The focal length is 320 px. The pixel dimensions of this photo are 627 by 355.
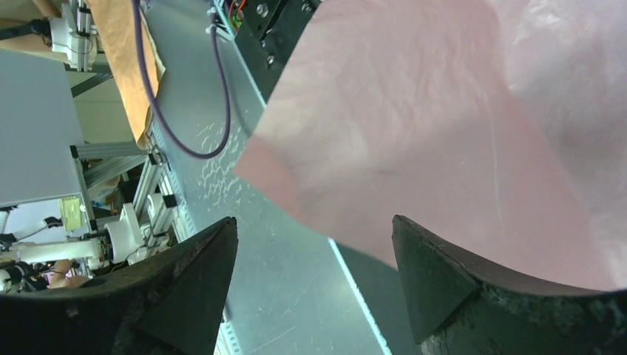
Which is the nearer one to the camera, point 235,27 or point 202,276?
point 202,276

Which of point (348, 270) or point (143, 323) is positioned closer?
point (143, 323)

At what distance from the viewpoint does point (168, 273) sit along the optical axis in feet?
0.270

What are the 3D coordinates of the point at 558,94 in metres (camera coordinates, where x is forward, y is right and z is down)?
(0.188, 0.144, -0.052)

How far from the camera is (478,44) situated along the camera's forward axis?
0.215m

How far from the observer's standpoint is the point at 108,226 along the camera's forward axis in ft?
2.742

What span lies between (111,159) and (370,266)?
228.1cm

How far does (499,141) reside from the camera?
21.5cm

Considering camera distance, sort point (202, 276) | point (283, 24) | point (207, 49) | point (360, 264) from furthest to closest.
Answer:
point (207, 49)
point (283, 24)
point (360, 264)
point (202, 276)

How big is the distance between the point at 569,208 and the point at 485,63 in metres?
0.106

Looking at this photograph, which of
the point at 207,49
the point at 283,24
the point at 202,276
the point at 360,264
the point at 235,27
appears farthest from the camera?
the point at 207,49

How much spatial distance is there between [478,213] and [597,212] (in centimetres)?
6.7

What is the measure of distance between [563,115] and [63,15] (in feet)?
4.773

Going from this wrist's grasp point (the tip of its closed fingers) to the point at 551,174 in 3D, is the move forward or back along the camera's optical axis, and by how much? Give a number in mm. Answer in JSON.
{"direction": "forward", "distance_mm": 47}

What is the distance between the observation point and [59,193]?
1.868 m

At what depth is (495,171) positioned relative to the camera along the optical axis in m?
0.220

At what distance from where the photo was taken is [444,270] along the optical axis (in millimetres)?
89

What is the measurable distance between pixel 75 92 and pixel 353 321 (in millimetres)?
2601

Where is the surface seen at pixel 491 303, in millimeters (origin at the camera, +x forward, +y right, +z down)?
(65, 36, 25)

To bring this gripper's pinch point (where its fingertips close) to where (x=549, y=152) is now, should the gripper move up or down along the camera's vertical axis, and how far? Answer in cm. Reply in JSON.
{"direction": "up", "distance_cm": 3.6}

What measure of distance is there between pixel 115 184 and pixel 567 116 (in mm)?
2901

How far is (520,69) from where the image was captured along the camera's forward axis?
0.657 ft

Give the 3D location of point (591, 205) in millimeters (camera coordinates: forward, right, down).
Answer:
(184, 160, 14)

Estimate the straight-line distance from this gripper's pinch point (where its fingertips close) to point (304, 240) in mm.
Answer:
241

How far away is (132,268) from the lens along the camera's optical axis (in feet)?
0.277

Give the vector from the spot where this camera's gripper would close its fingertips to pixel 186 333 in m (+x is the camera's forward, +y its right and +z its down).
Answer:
(-0.058, -0.037, 0.026)

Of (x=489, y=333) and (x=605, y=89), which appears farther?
(x=605, y=89)
